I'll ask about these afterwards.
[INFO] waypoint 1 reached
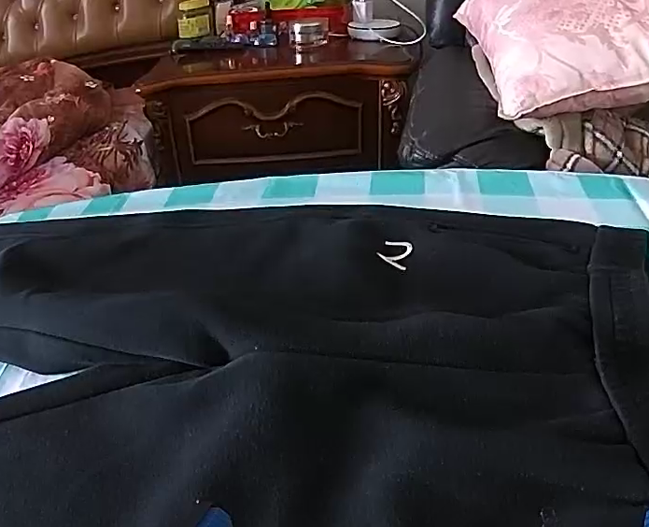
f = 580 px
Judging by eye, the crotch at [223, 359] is 0.356 m from the camera.
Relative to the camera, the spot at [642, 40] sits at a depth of 0.598 m.
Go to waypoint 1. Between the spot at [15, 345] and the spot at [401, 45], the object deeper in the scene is the spot at [401, 45].
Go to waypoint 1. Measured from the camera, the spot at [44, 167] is 1.112 m away.
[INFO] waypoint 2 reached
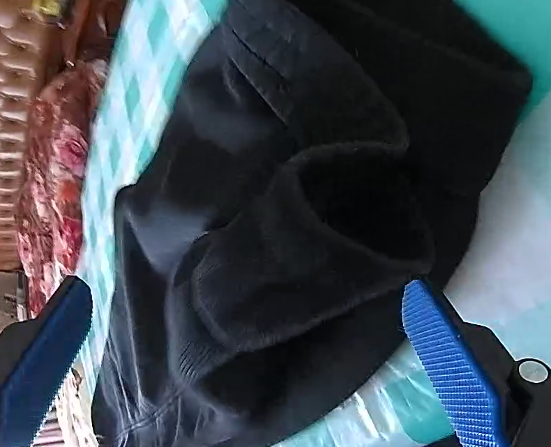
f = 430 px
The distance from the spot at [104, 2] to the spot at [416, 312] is 1.192 m.
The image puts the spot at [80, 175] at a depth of 1.216 m.
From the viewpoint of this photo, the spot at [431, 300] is 0.102 m away.
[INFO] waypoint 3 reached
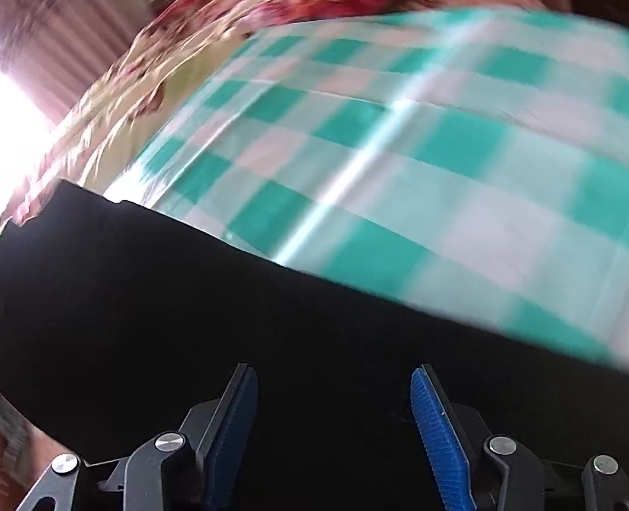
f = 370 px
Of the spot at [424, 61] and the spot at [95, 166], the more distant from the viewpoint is the spot at [95, 166].
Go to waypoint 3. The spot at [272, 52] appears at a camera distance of 0.466 m.
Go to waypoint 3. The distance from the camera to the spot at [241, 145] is 0.359 m.
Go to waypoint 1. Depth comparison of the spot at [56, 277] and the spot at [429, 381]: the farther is the spot at [56, 277].
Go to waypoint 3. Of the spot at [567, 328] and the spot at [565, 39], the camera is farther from the spot at [565, 39].
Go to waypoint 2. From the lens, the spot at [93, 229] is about 0.702 m away.
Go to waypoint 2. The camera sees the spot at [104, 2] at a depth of 0.993 m.
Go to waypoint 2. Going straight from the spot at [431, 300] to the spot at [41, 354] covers 0.092 m.
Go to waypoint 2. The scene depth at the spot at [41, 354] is 0.080 m.
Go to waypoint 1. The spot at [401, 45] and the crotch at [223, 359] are 1.029 m apart.
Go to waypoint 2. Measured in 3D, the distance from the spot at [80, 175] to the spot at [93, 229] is 0.606 m.
